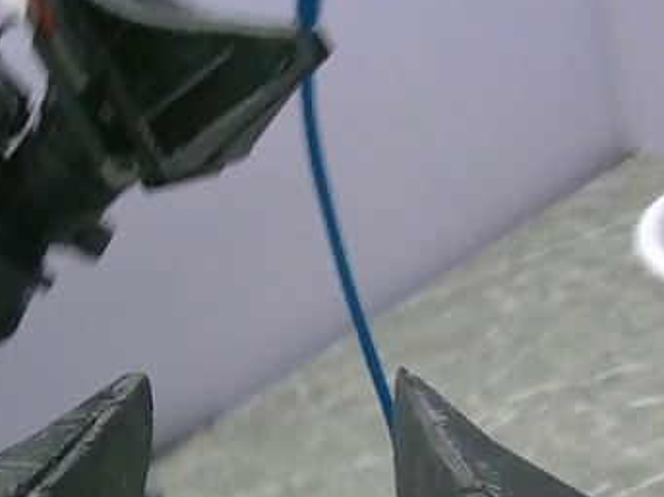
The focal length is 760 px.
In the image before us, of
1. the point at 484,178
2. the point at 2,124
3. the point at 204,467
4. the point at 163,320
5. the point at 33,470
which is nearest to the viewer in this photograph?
the point at 33,470

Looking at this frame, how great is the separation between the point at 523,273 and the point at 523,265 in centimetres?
1.4

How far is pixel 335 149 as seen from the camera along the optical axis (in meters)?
0.845

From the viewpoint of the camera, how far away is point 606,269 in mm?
774

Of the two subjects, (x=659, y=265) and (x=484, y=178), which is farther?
(x=484, y=178)

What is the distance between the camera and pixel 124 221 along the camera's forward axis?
763 mm

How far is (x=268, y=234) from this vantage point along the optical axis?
835mm

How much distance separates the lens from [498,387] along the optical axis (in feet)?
2.240

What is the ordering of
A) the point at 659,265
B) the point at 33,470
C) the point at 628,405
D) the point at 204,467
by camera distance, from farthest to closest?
the point at 204,467
the point at 628,405
the point at 659,265
the point at 33,470

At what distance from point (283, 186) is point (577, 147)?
400 mm

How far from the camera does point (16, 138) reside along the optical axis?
367 millimetres

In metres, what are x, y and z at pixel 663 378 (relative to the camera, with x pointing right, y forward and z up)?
(0.265, 0.617, -0.105)

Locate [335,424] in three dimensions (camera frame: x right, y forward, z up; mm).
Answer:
(3, 725, -170)

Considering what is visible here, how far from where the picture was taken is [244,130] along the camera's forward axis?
32.5cm

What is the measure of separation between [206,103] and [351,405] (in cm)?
48.1

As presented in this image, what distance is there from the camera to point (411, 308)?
33.58 inches

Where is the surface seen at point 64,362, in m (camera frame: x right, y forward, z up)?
(-0.278, 0.772, -0.119)

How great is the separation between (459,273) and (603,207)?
0.177 metres

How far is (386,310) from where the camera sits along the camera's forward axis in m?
0.919

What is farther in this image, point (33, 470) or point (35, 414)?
point (35, 414)

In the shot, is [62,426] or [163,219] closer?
[62,426]

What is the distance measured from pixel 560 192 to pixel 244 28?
762 millimetres

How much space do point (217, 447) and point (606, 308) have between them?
0.404 m
